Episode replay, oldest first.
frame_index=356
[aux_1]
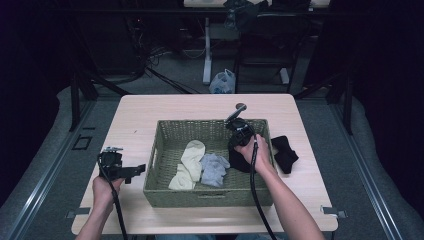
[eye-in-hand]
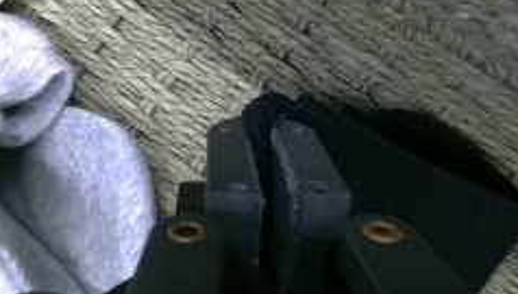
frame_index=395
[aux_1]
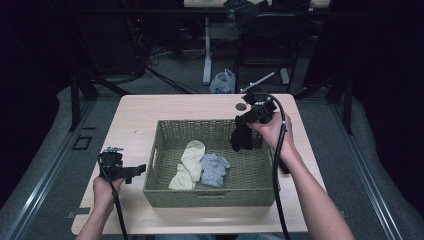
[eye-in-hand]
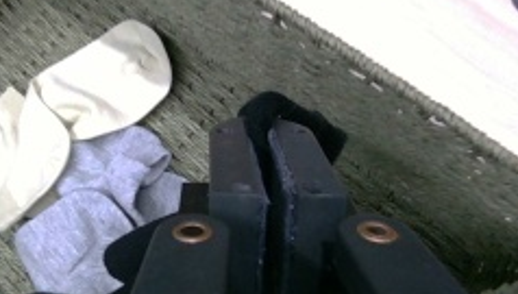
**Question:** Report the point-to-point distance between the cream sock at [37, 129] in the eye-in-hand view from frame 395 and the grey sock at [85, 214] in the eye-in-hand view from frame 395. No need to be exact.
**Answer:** about 3 inches

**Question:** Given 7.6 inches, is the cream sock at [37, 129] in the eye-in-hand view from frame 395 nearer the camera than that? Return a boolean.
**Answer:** false

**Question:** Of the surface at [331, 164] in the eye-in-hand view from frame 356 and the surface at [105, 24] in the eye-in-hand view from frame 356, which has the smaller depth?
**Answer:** the surface at [331, 164] in the eye-in-hand view from frame 356

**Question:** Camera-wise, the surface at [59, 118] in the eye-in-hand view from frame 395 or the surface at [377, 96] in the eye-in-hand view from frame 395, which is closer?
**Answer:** the surface at [377, 96] in the eye-in-hand view from frame 395

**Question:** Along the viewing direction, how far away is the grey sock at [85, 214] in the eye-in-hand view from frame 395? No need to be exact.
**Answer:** about 11 inches

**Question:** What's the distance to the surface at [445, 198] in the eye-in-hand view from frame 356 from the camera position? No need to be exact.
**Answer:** about 4 inches

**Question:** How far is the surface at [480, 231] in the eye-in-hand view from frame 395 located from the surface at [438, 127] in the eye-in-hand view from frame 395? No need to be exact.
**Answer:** about 3 inches

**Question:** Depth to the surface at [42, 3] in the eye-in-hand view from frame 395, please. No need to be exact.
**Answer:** about 14 inches

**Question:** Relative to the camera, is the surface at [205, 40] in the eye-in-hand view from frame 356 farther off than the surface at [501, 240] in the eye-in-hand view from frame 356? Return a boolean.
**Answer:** true

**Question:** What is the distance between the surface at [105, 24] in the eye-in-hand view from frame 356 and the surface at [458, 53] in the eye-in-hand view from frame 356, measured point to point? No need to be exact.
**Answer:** about 4 inches

